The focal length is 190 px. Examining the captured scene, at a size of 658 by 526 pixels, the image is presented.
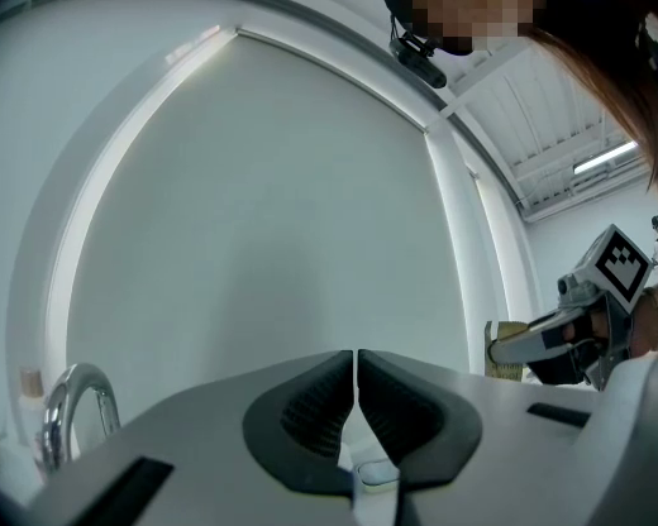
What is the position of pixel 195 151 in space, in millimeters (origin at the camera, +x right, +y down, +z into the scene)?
(-408, -327, 473)

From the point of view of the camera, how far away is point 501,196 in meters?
1.70

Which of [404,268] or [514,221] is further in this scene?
[514,221]

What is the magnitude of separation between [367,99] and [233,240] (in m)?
1.31

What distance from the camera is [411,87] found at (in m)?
1.12

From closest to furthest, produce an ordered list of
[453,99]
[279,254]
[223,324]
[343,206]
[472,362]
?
1. [223,324]
2. [279,254]
3. [343,206]
4. [472,362]
5. [453,99]

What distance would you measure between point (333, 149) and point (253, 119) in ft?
1.11

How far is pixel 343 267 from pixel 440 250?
0.68m

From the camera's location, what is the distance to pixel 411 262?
794mm

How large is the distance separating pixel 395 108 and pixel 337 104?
2.242 ft

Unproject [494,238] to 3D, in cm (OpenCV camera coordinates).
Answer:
(182.2, -27.3, 165.3)

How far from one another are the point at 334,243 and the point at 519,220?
3.63 meters

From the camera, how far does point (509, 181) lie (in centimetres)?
199.0

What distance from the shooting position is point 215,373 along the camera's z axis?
0.38 m

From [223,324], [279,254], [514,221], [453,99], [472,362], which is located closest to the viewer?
[223,324]

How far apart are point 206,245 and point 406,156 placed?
119.0 cm

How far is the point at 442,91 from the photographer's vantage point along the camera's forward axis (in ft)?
3.64

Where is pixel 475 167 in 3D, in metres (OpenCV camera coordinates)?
(1.689, -1.140, 1.710)

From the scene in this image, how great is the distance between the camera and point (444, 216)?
1.11m

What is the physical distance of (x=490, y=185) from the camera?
171.6 centimetres

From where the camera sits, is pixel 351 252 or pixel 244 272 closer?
pixel 244 272

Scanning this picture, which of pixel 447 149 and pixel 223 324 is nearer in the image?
pixel 223 324

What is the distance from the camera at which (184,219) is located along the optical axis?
429mm
